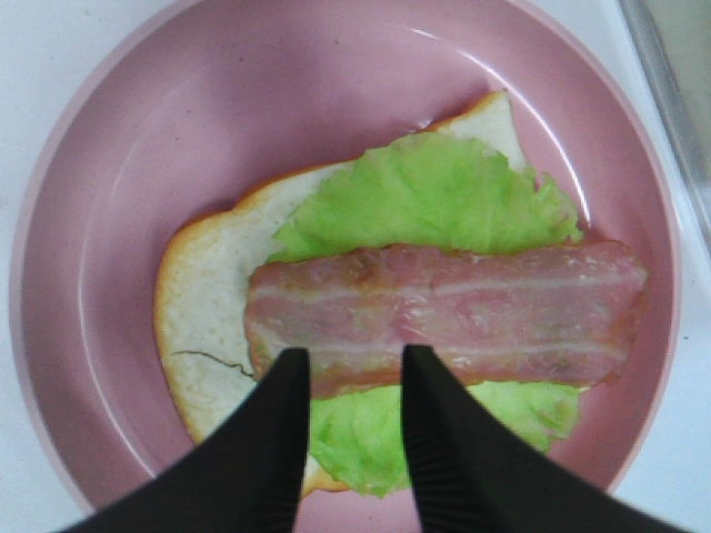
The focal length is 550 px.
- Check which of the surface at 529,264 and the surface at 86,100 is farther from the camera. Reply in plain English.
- The surface at 529,264, it's more distant.
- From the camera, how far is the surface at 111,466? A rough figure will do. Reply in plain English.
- Approximately 17 centimeters.
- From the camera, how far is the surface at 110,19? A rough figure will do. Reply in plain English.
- Its depth is about 17 centimeters.
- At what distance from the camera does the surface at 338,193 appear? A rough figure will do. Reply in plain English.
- Roughly 17 centimeters from the viewpoint.
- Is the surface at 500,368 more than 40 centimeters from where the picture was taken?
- nope
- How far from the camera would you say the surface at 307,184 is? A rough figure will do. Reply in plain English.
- 17 centimeters from the camera.
